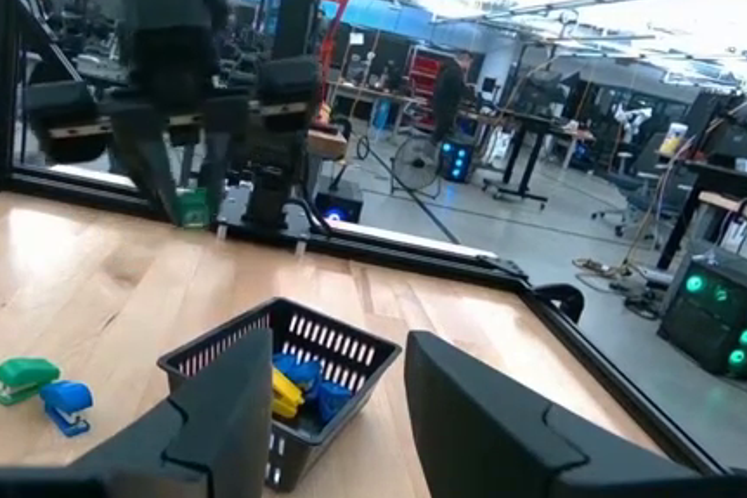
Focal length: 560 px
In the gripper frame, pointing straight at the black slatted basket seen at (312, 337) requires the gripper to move down.
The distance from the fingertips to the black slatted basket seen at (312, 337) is 34.7 cm.
